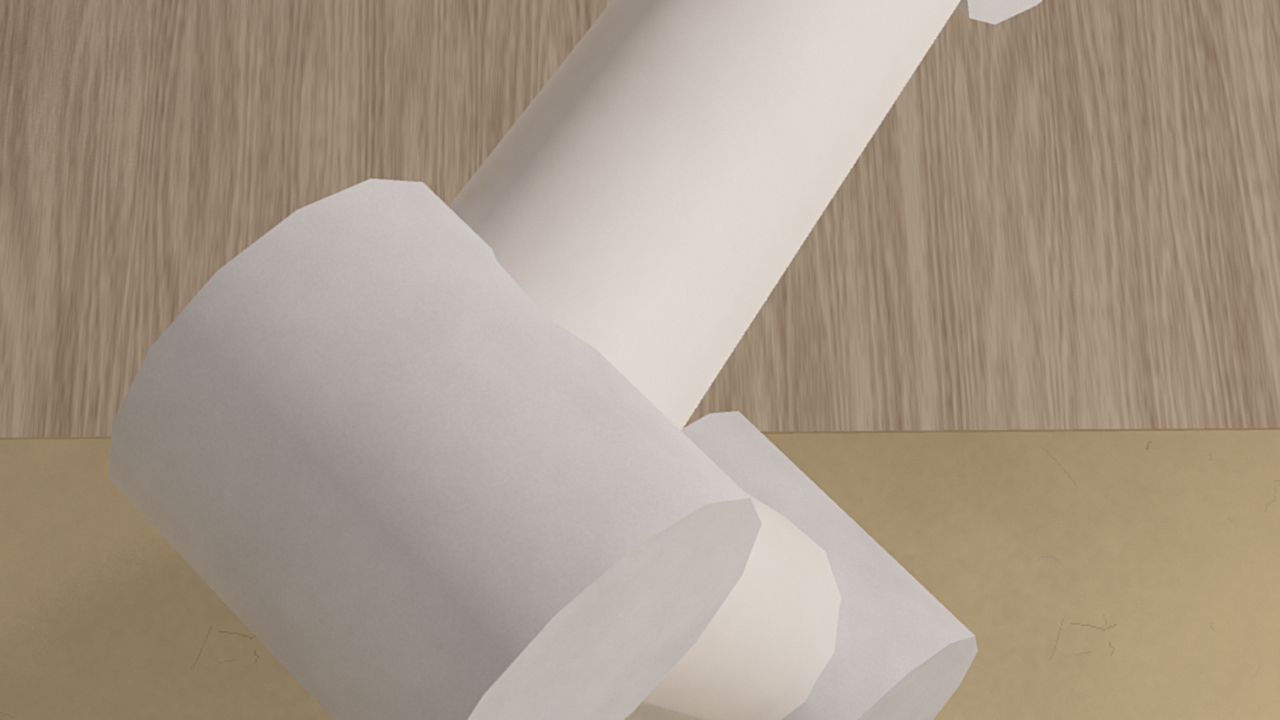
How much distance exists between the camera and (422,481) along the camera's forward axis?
1.952ft

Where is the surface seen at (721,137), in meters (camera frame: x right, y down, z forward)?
(0.020, -0.054, 0.689)

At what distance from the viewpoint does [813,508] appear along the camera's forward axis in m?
0.92

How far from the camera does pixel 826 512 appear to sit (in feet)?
3.02

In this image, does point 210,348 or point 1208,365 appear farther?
point 1208,365

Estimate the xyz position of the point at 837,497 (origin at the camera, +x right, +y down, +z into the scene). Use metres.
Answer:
(0.075, 0.052, 1.079)

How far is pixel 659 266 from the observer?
0.66 metres

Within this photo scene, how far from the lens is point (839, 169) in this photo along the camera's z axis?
2.395 ft

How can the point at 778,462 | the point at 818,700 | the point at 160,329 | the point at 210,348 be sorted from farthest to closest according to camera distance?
the point at 160,329 > the point at 778,462 > the point at 818,700 > the point at 210,348

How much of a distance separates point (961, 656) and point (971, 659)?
17 millimetres

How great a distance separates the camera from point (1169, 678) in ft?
3.44

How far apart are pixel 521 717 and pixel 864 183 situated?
1350 millimetres

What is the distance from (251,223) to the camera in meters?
1.92

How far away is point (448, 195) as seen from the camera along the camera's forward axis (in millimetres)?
1928

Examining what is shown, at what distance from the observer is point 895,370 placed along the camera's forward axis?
1872 millimetres

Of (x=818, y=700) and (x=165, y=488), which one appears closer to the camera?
(x=165, y=488)

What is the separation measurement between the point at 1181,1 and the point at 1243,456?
0.98 m

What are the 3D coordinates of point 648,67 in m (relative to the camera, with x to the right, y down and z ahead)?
(0.002, -0.071, 0.697)

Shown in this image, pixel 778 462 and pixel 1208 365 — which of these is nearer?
pixel 778 462

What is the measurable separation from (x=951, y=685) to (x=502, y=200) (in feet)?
1.11

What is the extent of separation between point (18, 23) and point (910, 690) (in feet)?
4.11

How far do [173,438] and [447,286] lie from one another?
0.07 m

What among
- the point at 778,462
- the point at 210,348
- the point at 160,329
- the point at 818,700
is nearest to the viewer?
the point at 210,348
